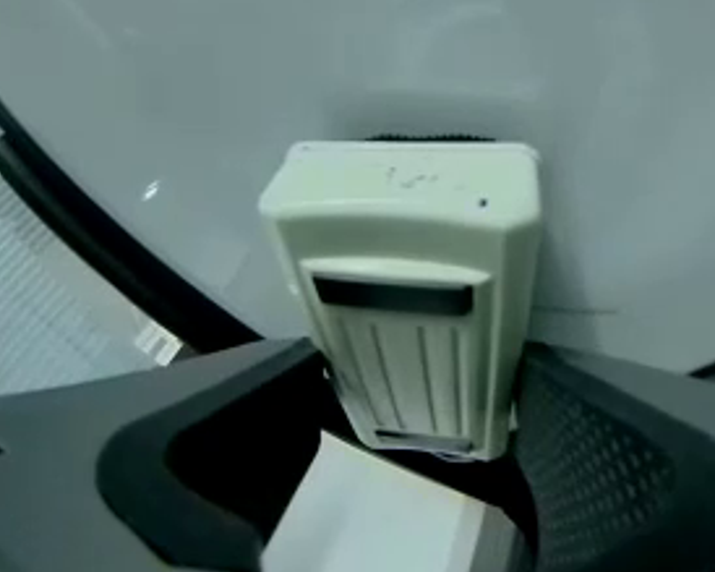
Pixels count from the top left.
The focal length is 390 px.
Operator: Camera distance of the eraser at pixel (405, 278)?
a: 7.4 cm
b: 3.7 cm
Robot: a: 7.4 cm
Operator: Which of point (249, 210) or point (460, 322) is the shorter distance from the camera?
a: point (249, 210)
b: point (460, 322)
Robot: b: point (460, 322)
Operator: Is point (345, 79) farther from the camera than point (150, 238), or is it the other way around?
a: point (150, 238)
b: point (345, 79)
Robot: a: point (150, 238)
